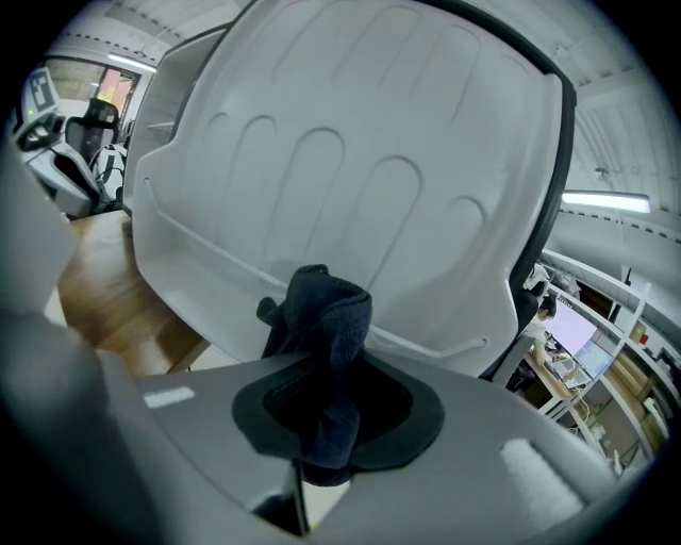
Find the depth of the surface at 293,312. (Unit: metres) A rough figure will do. 0.11 m
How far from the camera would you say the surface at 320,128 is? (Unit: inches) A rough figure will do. 3 in
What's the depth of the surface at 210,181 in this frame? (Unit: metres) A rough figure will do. 0.11 m
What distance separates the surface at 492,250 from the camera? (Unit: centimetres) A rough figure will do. 9 cm
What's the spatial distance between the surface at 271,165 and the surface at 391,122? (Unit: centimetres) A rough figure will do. 8 cm
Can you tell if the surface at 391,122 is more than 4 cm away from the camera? yes
